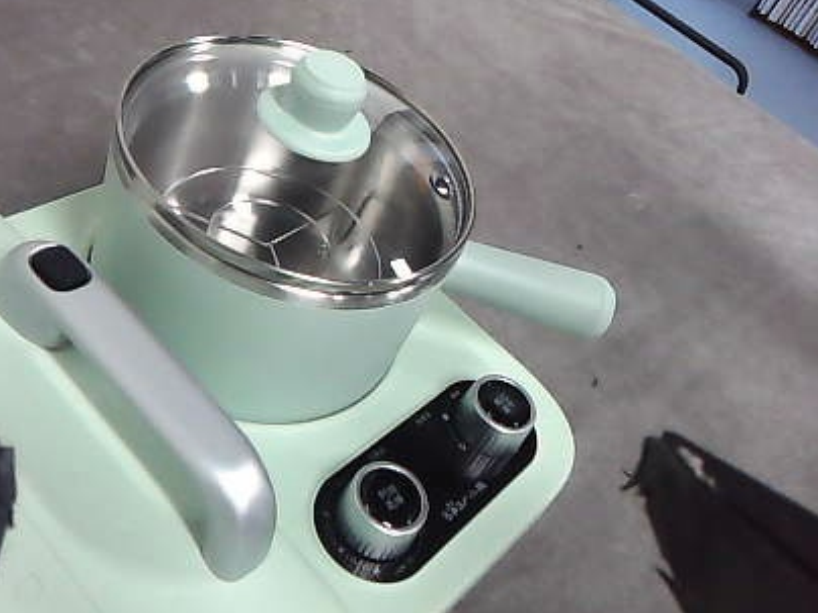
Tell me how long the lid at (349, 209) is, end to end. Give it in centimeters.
That's around 15.2 cm.
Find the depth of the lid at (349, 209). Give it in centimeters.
Looks like 38.7 cm.
